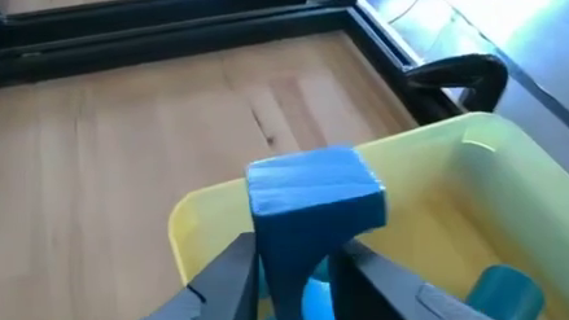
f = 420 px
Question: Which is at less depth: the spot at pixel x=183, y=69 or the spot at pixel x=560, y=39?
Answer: spot at pixel x=183, y=69

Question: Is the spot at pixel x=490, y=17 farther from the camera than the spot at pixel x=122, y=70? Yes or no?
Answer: yes

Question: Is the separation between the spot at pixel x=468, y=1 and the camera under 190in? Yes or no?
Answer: yes

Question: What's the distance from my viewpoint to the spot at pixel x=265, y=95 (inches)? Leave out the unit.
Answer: 13.2

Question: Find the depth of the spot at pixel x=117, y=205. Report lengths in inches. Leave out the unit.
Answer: 10.1

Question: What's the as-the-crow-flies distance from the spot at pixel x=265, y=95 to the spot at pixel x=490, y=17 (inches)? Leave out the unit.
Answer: 89.8

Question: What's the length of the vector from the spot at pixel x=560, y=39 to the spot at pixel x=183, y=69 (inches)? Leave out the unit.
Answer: 92.2

